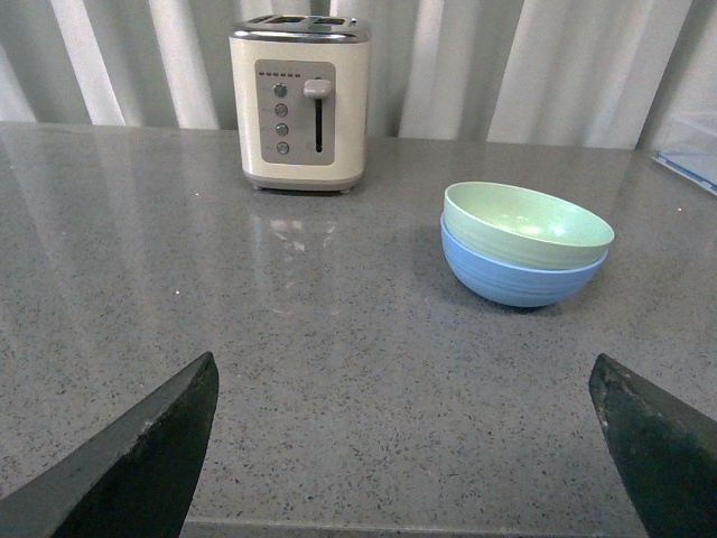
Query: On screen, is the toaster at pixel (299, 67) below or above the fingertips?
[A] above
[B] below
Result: A
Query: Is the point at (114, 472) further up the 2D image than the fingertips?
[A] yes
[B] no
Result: B
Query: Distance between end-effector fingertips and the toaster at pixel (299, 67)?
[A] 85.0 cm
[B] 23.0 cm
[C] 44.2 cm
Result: C
